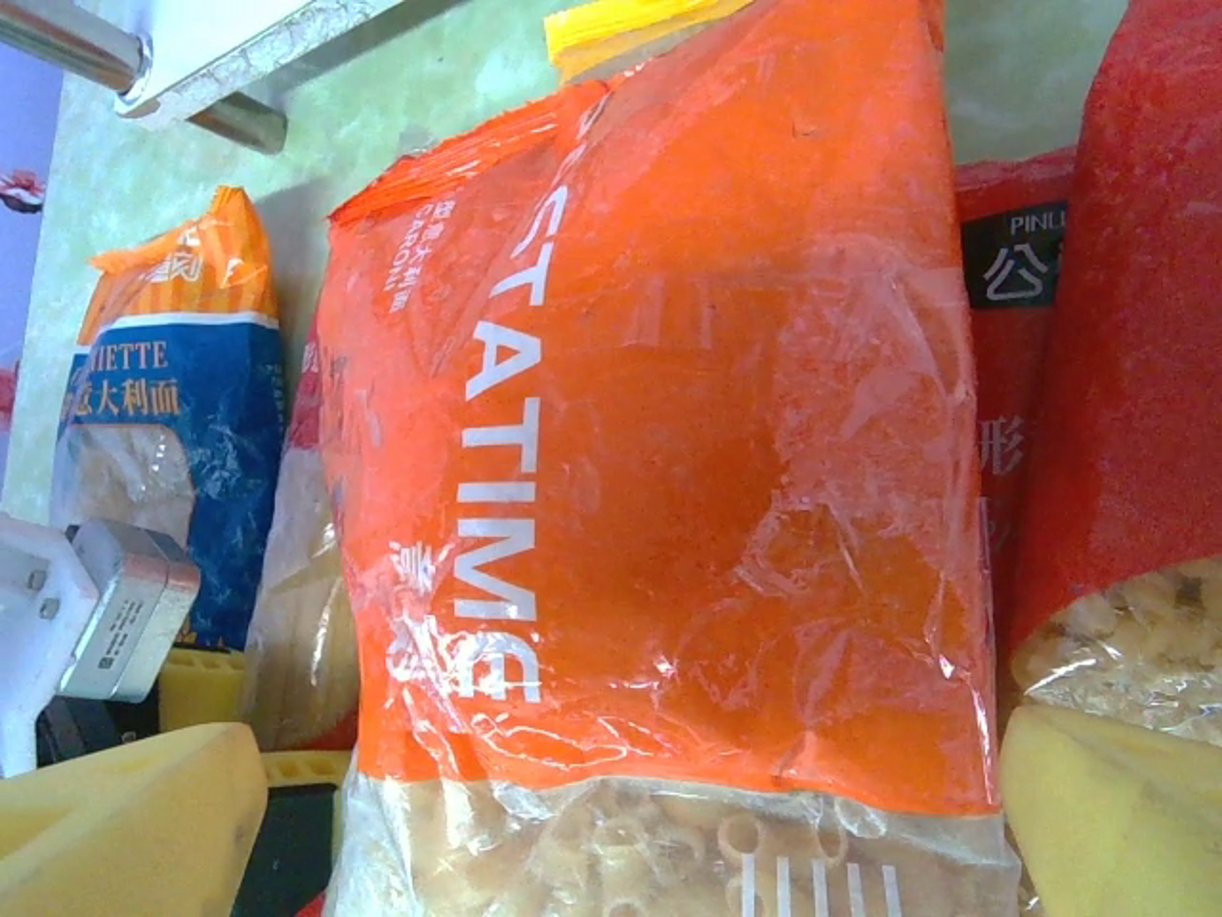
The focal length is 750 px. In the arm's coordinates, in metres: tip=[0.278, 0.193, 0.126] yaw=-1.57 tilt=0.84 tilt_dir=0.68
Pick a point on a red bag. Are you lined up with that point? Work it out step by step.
Red bag: at (1148, 230)
Going straight down, the gripper lands at: (737, 718)
Error right in the image ≈ 0.062 m
Error up in the image ≈ 0.074 m
Image right, in the arm's axes = (cos(yaw), sin(yaw)) = (cos(-1.57), sin(-1.57)) = (0.001, -1.000)
Image up, in the arm's axes = (-sin(yaw), cos(yaw)) = (1.000, 0.001)
Move = error right * image right + error up * image up = 0.062 * (0.001, -1.000) + 0.074 * (1.000, 0.001) = (0.074, -0.062) m
Target = tip + move = (0.278, 0.193) + (0.074, -0.062) = (0.352, 0.131) m
Length of the move = sqrt(0.074^2 + (-0.062)^2) = 0.097 m
Lined up (within 0.02 m)? 0.097 >= 0.02, so no
